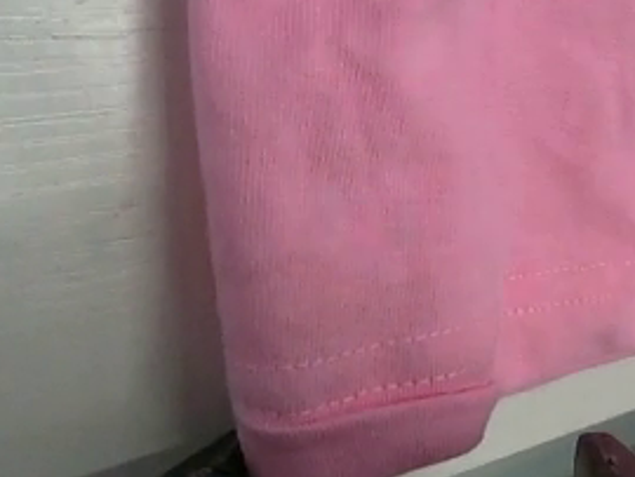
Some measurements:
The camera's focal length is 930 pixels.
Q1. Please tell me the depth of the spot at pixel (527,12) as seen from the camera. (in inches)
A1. Roughly 5.6 inches.

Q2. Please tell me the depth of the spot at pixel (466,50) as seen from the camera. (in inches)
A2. Roughly 5.2 inches.

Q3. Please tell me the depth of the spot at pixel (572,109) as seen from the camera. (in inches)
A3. Roughly 6.0 inches.

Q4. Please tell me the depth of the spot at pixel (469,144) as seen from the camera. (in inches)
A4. Roughly 5.3 inches.

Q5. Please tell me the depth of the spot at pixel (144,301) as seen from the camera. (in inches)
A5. Roughly 5.1 inches.

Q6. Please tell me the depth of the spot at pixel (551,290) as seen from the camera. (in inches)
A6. Roughly 6.4 inches.

